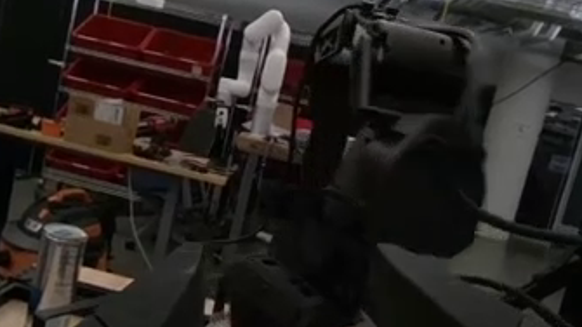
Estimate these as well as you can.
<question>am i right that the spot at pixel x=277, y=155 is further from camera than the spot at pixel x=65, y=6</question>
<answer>Nope.</answer>
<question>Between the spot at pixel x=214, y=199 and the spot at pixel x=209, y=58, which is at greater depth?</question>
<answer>The spot at pixel x=209, y=58.</answer>
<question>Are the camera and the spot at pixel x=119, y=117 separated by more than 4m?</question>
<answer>Nope.</answer>
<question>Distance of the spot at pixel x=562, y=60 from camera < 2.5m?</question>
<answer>Nope.</answer>
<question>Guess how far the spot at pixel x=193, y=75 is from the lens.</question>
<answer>Approx. 4.23m.</answer>
